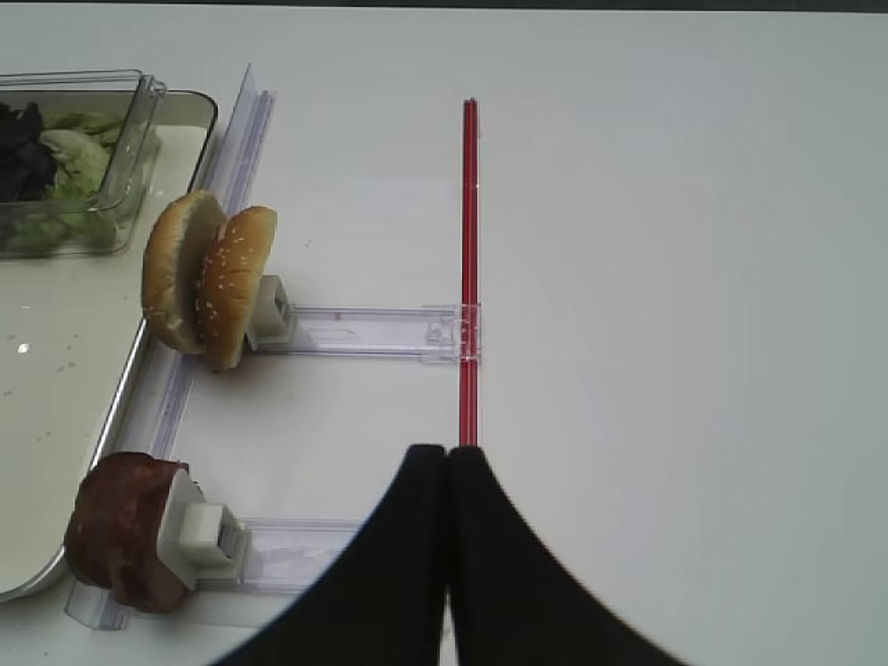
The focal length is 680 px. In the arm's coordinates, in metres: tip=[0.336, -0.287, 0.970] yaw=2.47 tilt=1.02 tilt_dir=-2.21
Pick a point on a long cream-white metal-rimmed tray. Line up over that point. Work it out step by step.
Long cream-white metal-rimmed tray: at (70, 444)
Spot straight below the gripper: below the image
Error right in the image: about -0.210 m
Error up in the image: about 0.115 m
Image right, in the arm's axes = (cos(yaw), sin(yaw)) = (cos(2.47), sin(2.47)) = (-0.783, 0.622)
Image up, in the arm's axes = (-sin(yaw), cos(yaw)) = (-0.622, -0.783)
Move = error right * image right + error up * image up = -0.210 * (-0.783, 0.622) + 0.115 * (-0.622, -0.783) = (0.093, -0.221) m
Goal = tip + move = (0.336, -0.287) + (0.093, -0.221) = (0.429, -0.508) m
Length of the move = sqrt(0.093^2 + (-0.221)^2) = 0.240 m
Lined up to begin with (within 0.02 m)? 0.240 >= 0.02, so no
